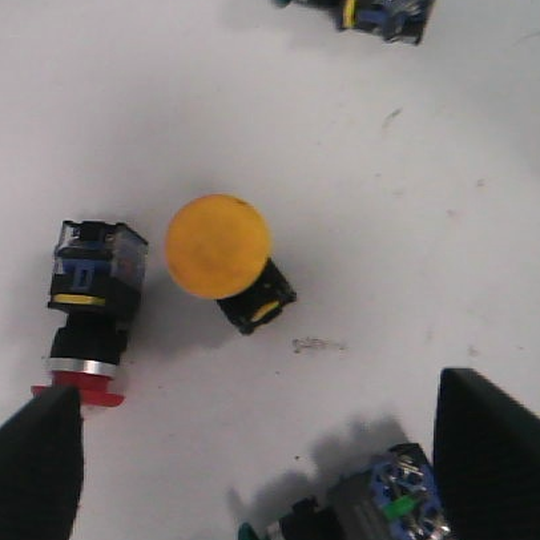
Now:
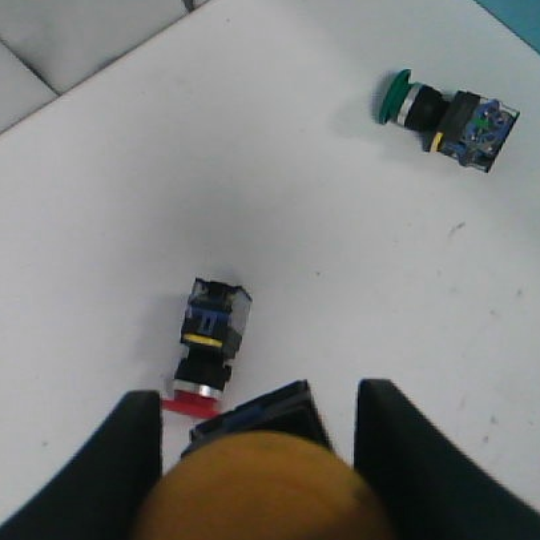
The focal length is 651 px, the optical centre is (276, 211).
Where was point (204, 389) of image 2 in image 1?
[90, 365]
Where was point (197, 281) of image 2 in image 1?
[66, 225]
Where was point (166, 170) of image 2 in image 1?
[27, 103]
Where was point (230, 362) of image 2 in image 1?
[125, 325]
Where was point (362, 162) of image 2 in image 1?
[268, 57]
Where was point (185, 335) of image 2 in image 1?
[55, 297]
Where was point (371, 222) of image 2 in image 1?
[287, 128]
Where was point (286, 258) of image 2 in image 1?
[187, 187]
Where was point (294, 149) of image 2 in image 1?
[183, 54]
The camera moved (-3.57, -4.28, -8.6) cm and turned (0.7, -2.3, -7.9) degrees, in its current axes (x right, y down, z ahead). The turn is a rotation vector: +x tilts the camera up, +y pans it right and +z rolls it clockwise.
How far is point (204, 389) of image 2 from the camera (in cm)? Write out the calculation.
In image 1: (90, 365)
Lens distortion: small
With the camera's turn undone = (90, 365) rotated by (-0.7, 2.3, 7.9) degrees = (98, 347)
Shift in x = 98 − 204 = -106 px
Pixels from centre = 98 − 276 = -178 px
Depth = (focal length × move right − pixels from centre × move ahead) / shift = (651 × (-3.57) − (-178) × (-8.6)) / (-106) = (-2324.07 − 1530.8) / (-106) = -3854.87 / (-106) = 36.4 cm
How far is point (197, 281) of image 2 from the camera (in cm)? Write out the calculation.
In image 1: (66, 225)
Lens distortion: small
With the camera's turn undone = (66, 225) rotated by (-0.7, 2.3, 7.9) degrees = (94, 206)
Shift in x = 94 − 197 = -103 px
Pixels from centre = 94 − 276 = -182 px
Depth = (focal length × move right − pixels from centre × move ahead) / shift = (651 × (-3.57) − (-182) × (-8.6)) / (-103) = (-2324.07 − 1565.2) / (-103) = -3889.27 / (-103) = 37.8 cm
